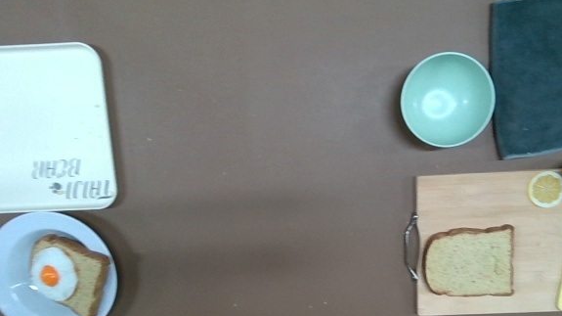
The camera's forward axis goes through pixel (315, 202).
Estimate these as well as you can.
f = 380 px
Query: If the camera's axes are x forward, y right, z up, what are the coordinates of the lemon slice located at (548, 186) relative to the camera, in mm?
Result: 593, 370, 25
Query: Where in 3D space is the bread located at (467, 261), relative to the camera? Use the camera axes x forward, y right, z up and give the answer in mm.
Result: 619, 251, -98
